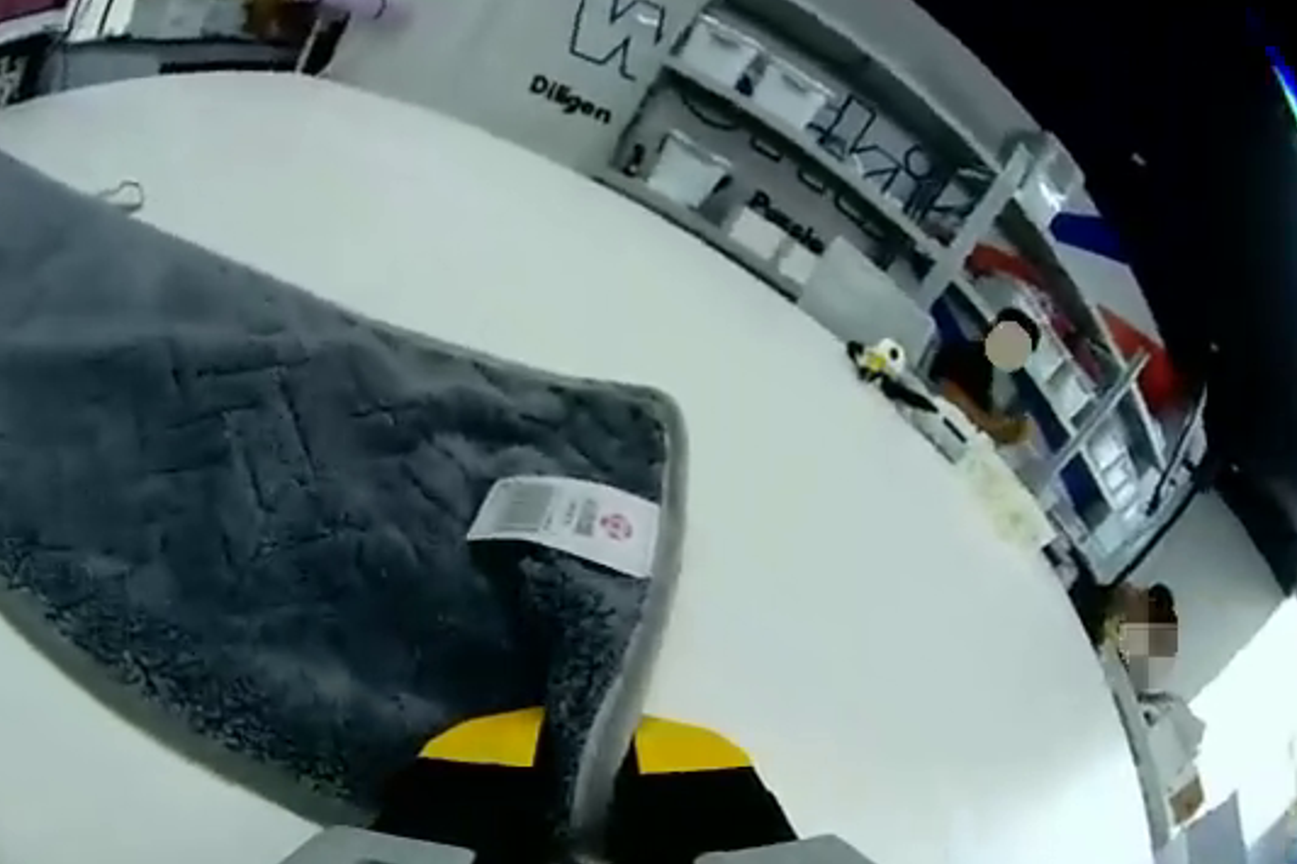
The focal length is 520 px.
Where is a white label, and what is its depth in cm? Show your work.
Pixel: (597, 522)
Edge pixels: (486, 500), (656, 539)
Apparent span = sqrt((656 - 486)**2 + (539 - 500)**2) = 174 px
Actual span ~ 4.9 cm
Depth = focal length * actual span / apparent span = 520 * 4.9 / 174 = 14.6 cm
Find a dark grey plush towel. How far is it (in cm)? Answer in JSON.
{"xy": [212, 478], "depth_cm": 12.1}
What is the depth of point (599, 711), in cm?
9.4
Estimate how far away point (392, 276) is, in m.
0.26
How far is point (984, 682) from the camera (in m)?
0.28
